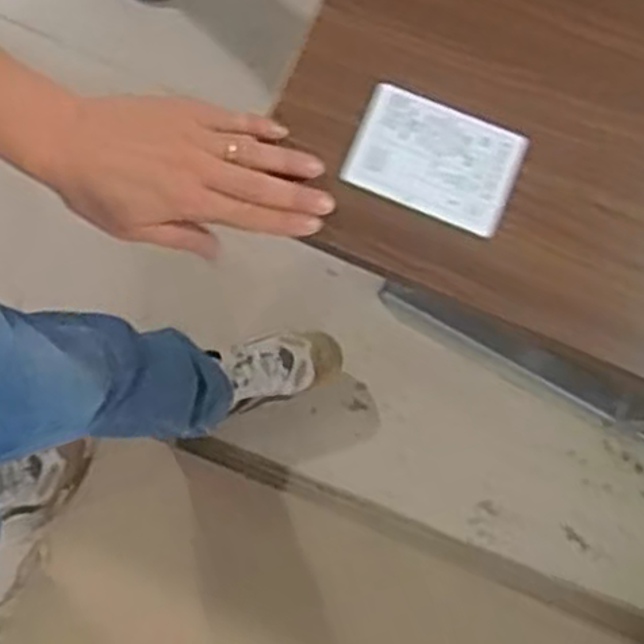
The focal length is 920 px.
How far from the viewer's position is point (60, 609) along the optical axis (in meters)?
1.35

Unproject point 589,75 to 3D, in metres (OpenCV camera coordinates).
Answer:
(0.184, -0.172, 0.630)

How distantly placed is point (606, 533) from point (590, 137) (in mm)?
925

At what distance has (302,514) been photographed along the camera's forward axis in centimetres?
138.2

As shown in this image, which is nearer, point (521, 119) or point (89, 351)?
point (521, 119)

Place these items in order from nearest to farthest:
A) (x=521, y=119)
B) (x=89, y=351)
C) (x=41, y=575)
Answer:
1. (x=521, y=119)
2. (x=89, y=351)
3. (x=41, y=575)

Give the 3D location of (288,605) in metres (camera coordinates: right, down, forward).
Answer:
(-0.051, 0.389, 1.349)

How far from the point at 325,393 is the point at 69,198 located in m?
0.89

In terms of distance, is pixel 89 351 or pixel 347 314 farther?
pixel 347 314

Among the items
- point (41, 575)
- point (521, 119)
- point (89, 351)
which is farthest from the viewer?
point (41, 575)

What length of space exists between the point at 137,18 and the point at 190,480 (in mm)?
723

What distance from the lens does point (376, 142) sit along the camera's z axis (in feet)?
2.03

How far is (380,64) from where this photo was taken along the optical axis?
0.62m

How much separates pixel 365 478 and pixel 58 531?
0.45 meters

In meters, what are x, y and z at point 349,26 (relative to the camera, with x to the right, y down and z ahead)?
(0.019, -0.208, 0.625)

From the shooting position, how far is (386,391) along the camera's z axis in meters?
1.42

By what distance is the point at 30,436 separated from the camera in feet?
2.69

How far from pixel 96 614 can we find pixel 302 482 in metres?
0.35

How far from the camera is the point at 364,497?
1.40m

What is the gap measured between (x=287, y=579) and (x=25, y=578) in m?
0.37

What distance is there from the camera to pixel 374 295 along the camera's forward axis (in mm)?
1386

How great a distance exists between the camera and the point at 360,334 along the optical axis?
1.40m
